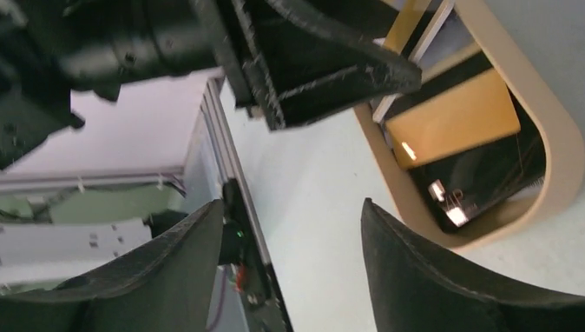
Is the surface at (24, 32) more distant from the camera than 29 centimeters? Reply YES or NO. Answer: NO
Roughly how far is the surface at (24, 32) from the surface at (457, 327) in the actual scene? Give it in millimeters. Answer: 236 millimeters
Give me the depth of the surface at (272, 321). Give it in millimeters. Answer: 503 millimeters
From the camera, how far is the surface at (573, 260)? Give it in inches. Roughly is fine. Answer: 8 inches
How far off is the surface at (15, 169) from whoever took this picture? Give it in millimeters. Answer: 719 millimeters
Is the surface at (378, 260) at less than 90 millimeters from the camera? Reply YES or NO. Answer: NO
